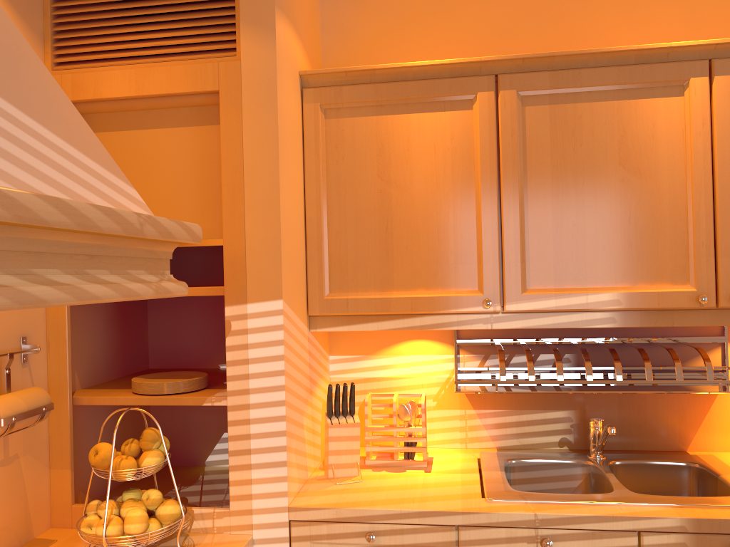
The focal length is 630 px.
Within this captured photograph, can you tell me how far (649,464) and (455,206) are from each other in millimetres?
1024

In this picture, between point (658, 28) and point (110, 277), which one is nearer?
point (110, 277)

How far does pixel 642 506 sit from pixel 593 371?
0.60m

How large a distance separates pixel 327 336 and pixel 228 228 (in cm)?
69

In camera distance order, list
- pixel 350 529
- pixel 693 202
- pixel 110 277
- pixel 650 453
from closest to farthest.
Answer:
pixel 110 277 < pixel 350 529 < pixel 693 202 < pixel 650 453

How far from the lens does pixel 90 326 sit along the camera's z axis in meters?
2.03

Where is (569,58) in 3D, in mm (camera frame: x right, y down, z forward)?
(600, -633, 1856)

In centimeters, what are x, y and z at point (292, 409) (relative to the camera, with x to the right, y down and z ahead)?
(-20, 38, 178)

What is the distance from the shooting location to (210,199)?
5.94 ft

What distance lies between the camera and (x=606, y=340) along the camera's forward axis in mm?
2151

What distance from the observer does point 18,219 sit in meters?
0.68

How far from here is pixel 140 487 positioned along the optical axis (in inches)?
84.3

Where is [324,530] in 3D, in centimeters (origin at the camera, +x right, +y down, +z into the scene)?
(-11, 69, 169)

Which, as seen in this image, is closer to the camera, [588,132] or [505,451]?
[588,132]

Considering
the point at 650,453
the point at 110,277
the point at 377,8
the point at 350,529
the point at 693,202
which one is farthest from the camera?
the point at 377,8

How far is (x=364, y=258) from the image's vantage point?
1.96m

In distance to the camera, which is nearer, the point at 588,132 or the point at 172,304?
the point at 588,132

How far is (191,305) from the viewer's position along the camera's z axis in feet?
7.80

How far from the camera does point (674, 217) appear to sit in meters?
1.83

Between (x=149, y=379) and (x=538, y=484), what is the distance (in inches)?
50.1

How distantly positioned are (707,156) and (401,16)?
3.70ft

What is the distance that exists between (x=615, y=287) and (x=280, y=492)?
1116 millimetres

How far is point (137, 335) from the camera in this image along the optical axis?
2321 mm
